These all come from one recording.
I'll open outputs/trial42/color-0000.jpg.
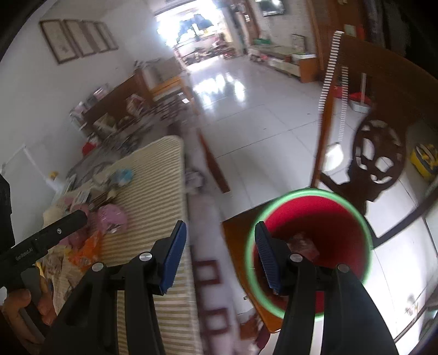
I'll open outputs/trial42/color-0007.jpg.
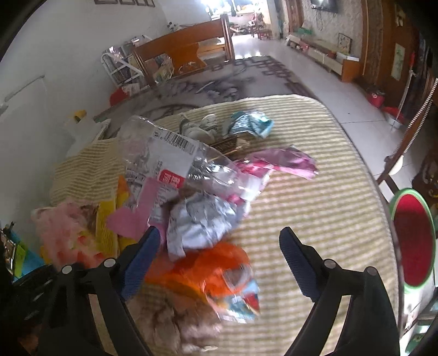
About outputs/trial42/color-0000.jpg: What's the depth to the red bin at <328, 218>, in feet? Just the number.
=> 1.0
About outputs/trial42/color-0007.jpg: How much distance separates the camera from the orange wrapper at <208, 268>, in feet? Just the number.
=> 0.4
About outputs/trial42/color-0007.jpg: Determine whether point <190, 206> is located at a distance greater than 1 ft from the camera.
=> No.
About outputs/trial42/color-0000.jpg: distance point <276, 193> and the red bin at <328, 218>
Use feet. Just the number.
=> 2.5
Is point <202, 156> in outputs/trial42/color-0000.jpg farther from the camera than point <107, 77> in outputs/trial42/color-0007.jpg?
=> No.
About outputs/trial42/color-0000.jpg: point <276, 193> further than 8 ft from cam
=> No.
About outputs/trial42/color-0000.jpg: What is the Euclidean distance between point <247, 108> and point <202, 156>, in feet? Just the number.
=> 5.5
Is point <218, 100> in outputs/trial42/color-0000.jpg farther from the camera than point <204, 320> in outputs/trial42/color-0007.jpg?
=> Yes.
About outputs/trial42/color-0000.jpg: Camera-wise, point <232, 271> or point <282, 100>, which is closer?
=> point <232, 271>
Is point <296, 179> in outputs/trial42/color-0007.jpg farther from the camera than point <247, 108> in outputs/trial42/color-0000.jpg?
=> No.
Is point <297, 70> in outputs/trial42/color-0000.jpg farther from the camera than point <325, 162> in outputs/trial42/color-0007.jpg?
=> Yes.
